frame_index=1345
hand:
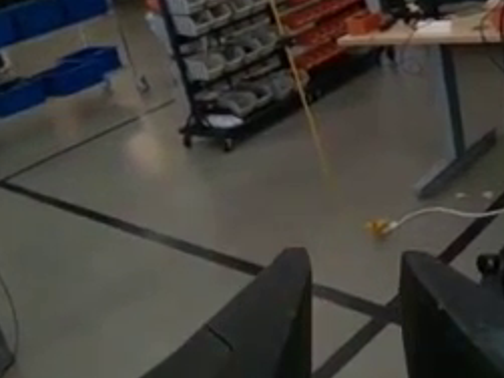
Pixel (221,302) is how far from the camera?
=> About 2.73 m.
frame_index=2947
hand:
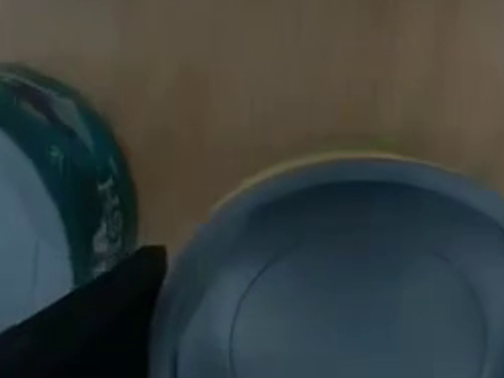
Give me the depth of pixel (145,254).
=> About 0.10 m.
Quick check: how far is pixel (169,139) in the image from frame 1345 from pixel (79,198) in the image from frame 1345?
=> About 0.94 m.
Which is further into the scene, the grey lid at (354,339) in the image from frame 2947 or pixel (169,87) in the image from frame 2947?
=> Pixel (169,87) in the image from frame 2947.
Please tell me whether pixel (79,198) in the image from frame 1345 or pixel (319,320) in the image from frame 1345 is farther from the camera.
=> Pixel (79,198) in the image from frame 1345.
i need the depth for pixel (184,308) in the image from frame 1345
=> About 2.76 m.
